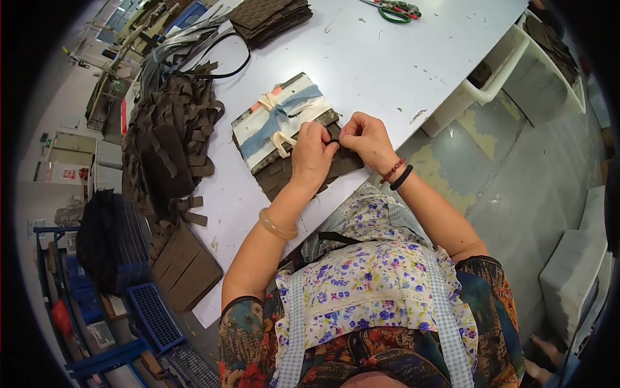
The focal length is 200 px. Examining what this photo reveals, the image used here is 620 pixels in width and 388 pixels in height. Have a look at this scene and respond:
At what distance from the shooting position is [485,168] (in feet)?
2.85

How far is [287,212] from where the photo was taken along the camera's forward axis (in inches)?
11.88

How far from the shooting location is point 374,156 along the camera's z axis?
0.27m

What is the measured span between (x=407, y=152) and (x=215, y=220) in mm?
961

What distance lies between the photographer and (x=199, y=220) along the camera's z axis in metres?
0.44

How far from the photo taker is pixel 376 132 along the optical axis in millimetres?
269

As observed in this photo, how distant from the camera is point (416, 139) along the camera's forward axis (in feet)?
3.03

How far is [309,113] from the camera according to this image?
13.40 inches

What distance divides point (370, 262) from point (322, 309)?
0.08 meters

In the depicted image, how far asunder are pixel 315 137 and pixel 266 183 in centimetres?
14.8

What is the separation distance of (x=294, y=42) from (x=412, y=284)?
567mm

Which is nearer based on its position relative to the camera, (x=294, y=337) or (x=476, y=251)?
(x=294, y=337)

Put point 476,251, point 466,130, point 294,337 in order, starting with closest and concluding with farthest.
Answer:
point 294,337
point 476,251
point 466,130

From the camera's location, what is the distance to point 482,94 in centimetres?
38.9

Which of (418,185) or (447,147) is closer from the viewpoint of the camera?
(418,185)

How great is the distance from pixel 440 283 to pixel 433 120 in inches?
32.48

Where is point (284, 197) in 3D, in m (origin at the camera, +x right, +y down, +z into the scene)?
(-0.053, -0.015, 0.304)

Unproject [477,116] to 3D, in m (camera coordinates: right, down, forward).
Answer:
(1.012, -0.575, 0.865)

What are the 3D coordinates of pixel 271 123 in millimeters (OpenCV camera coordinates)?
(-89, -157, 348)

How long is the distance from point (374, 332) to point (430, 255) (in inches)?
5.65

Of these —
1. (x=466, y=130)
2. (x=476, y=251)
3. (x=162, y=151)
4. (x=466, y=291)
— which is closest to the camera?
(x=466, y=291)

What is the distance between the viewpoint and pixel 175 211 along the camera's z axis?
0.44 metres

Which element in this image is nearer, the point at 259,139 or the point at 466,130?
the point at 259,139
